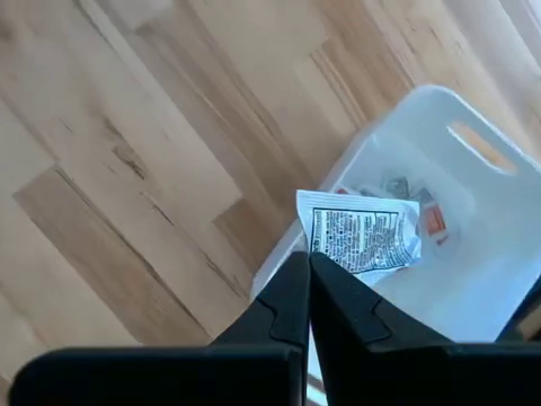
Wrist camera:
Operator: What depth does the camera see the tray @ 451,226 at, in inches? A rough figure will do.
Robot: The camera is separated from the tray @ 451,226 by 11 inches.
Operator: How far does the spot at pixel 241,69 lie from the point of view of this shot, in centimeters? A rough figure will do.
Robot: The distance between the lens and the spot at pixel 241,69 is 28 centimeters.
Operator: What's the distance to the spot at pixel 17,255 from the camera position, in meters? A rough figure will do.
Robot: Along the camera's viewing axis, the spot at pixel 17,255 is 0.27 meters out.
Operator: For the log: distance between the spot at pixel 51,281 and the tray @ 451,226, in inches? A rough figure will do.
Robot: The straight-line distance between the spot at pixel 51,281 and the tray @ 451,226 is 12 inches.
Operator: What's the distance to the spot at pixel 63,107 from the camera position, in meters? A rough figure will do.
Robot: The distance between the lens and the spot at pixel 63,107 is 0.26 meters.
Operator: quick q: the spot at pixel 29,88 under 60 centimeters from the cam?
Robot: yes
